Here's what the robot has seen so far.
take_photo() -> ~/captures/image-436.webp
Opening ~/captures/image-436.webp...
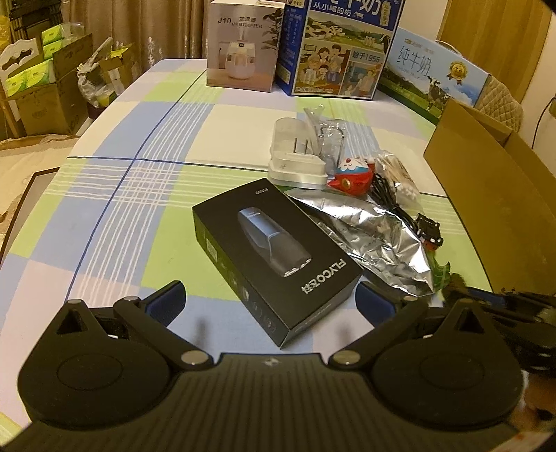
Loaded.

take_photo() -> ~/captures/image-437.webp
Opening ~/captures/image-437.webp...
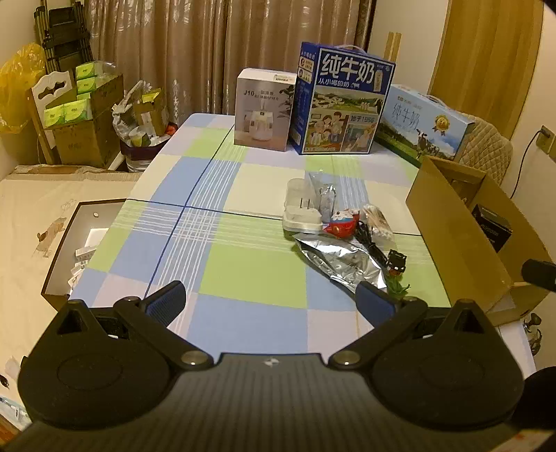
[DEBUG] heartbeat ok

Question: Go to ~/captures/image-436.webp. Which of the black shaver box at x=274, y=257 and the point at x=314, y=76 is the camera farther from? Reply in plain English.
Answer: My answer is the point at x=314, y=76.

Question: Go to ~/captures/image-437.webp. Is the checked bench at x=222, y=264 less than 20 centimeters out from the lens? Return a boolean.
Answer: false

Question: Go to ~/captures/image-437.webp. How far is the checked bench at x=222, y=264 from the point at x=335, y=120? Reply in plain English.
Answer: About 44.8 centimeters.

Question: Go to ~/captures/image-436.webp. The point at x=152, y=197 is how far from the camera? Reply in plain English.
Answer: Roughly 27.3 centimeters.

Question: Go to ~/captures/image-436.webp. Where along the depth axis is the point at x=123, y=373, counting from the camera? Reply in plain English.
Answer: Looks like 4.8 centimeters.

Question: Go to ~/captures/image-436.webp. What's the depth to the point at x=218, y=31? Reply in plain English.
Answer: Roughly 38.4 centimeters.

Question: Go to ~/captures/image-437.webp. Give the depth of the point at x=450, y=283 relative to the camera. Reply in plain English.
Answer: Maybe 36.0 centimeters.

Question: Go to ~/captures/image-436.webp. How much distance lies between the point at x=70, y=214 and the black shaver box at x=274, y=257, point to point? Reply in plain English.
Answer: roughly 24.6 centimeters

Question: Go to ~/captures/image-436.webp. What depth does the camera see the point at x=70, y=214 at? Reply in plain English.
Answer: About 23.8 centimeters.

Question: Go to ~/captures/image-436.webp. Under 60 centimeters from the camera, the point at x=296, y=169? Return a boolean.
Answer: true

